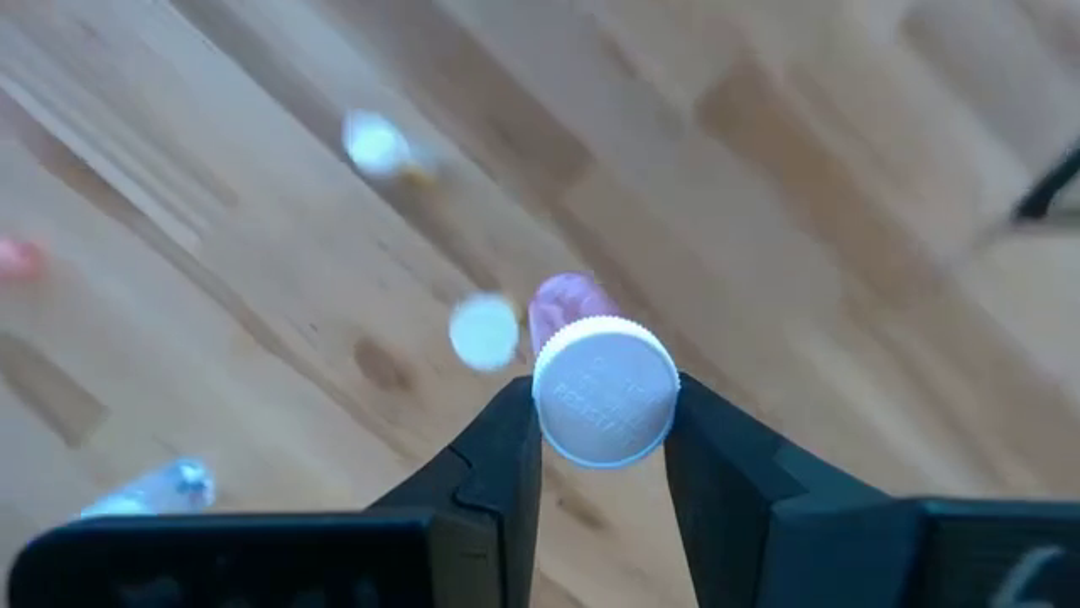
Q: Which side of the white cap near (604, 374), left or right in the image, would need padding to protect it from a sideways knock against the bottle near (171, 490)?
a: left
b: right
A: a
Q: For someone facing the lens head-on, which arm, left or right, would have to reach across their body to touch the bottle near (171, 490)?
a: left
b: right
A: a
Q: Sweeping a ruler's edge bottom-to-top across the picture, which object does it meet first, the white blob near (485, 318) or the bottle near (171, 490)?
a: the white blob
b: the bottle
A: b
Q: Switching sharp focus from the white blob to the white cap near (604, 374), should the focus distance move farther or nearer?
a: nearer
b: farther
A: a
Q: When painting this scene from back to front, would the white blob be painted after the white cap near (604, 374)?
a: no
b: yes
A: a
